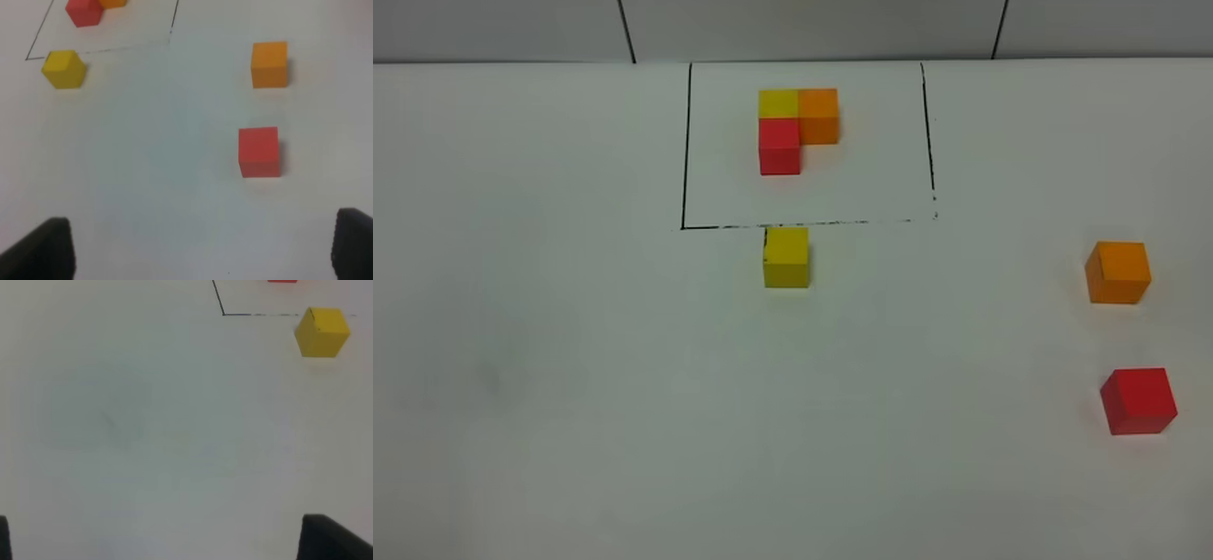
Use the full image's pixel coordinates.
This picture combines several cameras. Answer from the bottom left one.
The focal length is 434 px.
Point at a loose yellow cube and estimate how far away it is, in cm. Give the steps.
Position in the image: (321, 332)
Endpoints: (294, 332), (349, 332)
Size in pixels = 349 - 294 = 55 px
True size: about 6.1 cm
Distance = focal length * true size / size in pixels = 434 * 6.1 / 55 = 48.1 cm
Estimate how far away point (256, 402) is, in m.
0.452
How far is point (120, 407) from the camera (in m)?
0.430
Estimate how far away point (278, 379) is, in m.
0.474
